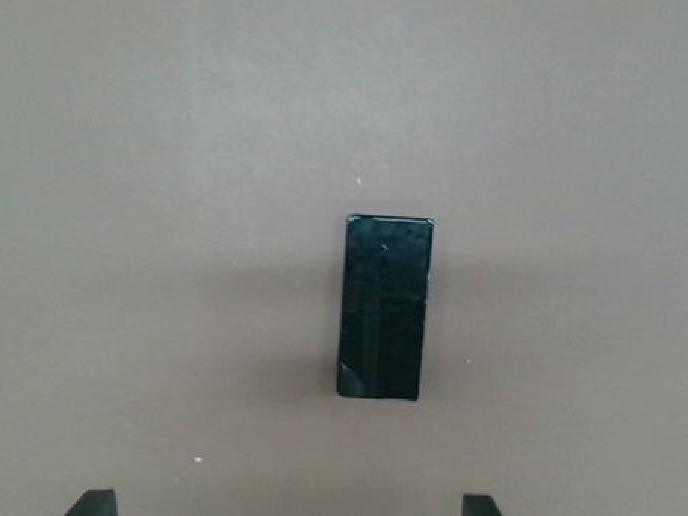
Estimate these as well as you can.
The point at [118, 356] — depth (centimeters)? In this image, the depth of the point at [118, 356] is roughly 50.0 cm.
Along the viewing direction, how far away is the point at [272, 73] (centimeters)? The point at [272, 73] has a depth from the camera of 47.4 cm.
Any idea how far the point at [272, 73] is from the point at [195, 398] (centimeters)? As the crow flies, the point at [272, 73] to the point at [195, 398] is 28.3 cm.
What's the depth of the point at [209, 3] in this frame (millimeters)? Looking through the camera, the point at [209, 3] is about 466 mm away.
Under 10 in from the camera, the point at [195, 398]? No
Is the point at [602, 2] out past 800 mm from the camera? No
